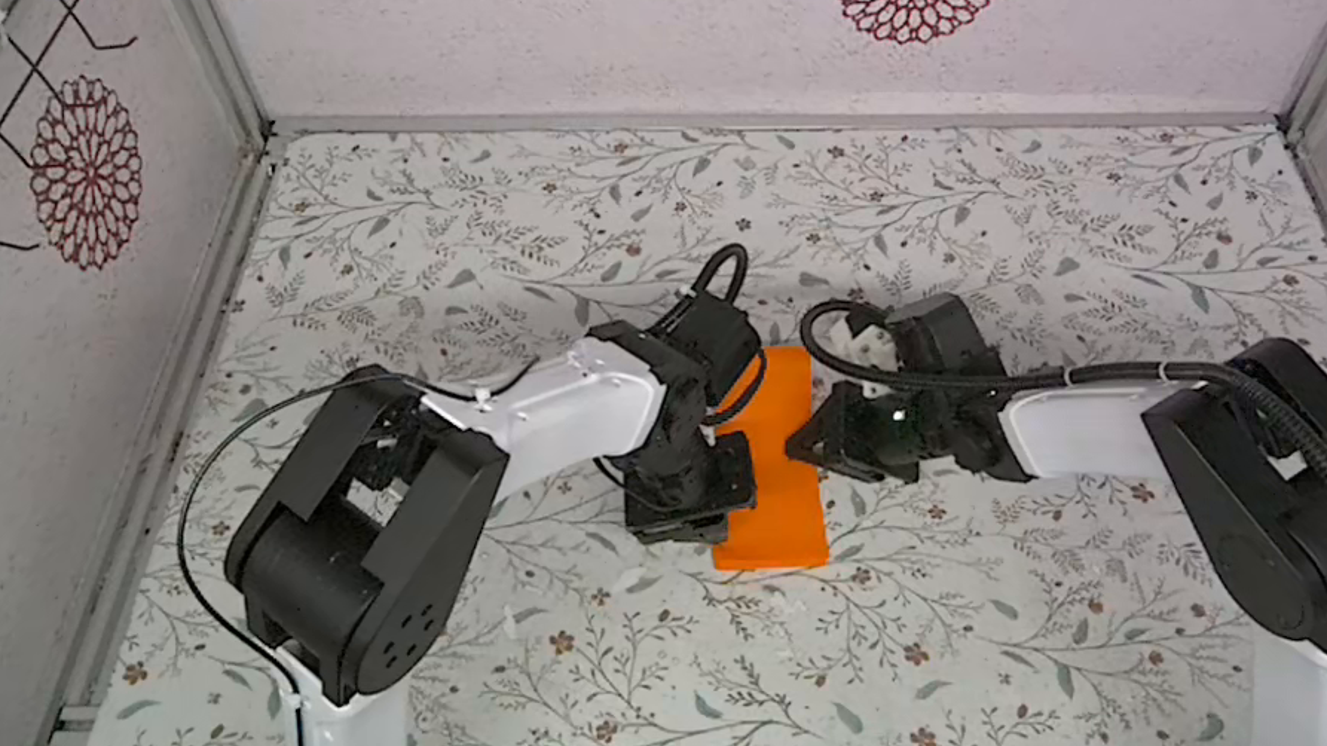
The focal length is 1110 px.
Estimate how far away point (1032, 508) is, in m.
0.95
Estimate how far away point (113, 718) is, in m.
0.84
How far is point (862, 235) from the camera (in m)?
1.15
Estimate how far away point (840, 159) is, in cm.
121.7
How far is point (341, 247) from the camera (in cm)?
113.4
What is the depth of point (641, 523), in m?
0.85
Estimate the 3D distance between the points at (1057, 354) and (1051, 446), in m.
0.35
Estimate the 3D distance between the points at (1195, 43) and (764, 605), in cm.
77.6
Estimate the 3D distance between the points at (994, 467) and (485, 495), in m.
0.40
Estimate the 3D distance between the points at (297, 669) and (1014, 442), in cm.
45.3
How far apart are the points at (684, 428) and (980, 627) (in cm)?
33.8
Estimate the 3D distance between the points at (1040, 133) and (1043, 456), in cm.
59.7
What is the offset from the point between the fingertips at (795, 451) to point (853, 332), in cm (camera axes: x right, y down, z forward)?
4.8, -10.8, -2.9
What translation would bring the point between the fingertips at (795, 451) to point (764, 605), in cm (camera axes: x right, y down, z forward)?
-3.0, 10.7, -8.9
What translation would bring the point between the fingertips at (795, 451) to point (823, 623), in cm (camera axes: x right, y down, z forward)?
1.7, 11.8, -9.8
